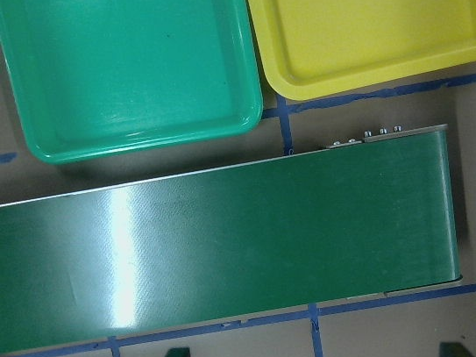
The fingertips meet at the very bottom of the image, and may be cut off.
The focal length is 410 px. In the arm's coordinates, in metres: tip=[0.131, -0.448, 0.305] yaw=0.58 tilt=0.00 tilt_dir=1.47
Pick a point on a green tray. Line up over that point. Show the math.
Green tray: pixel (119, 74)
Where the gripper would land: (295, 239)
Offset right in the picture ≈ -0.183 m
Offset up in the picture ≈ 0.171 m
Picture right, in the arm's axes = (cos(yaw), sin(yaw)) = (cos(0.58), sin(0.58)) = (0.836, 0.548)
Picture up, in the arm's axes = (-sin(yaw), cos(yaw)) = (-0.548, 0.836)
Move = offset right * picture right + offset up * picture up = -0.183 * (0.836, 0.548) + 0.171 * (-0.548, 0.836) = (-0.247, 0.043) m
Target = tip + move = (0.131, -0.448) + (-0.247, 0.043) = (-0.116, -0.405) m
Length of the move = sqrt((-0.247)^2 + 0.043^2) = 0.251 m
Lined up before moving (within 0.02 m)? 0.251 >= 0.02, so no
